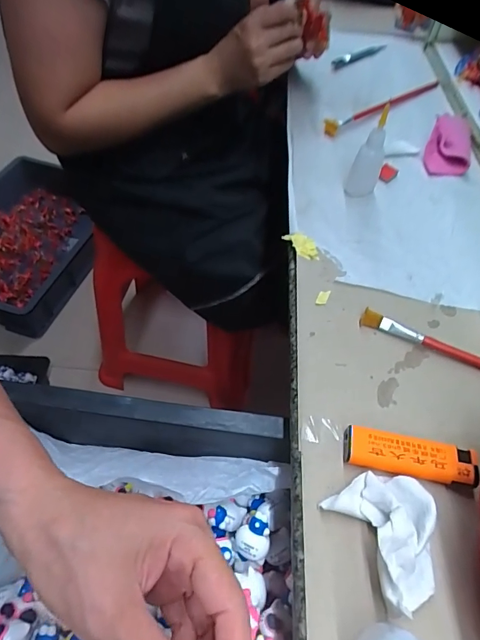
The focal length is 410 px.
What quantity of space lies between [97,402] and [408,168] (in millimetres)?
414

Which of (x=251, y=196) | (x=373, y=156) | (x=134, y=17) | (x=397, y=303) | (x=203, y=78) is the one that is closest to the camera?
(x=397, y=303)

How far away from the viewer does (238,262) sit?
22.99 inches

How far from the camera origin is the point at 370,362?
309mm

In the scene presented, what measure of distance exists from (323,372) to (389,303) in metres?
0.092

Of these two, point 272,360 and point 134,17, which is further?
point 272,360

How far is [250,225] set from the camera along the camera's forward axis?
57.9cm

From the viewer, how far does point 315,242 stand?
14.94 inches

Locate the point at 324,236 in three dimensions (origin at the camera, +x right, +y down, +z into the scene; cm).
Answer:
(7.9, -7.8, 38.6)

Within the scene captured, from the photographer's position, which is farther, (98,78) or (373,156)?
(98,78)

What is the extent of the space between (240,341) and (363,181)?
63.5 cm

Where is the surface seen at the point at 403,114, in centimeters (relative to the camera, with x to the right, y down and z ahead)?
(22.3, -28.0, 56.5)

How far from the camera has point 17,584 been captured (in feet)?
0.967

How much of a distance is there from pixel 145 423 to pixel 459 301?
279 mm

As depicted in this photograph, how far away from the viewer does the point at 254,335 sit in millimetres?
1004

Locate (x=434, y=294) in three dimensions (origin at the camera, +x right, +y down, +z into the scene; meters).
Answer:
(0.167, -0.022, 0.357)

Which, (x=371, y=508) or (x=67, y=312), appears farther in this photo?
(x=67, y=312)

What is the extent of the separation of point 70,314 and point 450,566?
3.607ft

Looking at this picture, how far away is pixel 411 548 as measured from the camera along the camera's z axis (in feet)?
0.732

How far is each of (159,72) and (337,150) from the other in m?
0.241

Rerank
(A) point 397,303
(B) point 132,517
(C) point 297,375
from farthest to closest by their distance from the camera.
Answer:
(A) point 397,303 > (C) point 297,375 > (B) point 132,517

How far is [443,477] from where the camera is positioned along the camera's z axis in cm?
25.5

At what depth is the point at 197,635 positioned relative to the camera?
0.202 meters
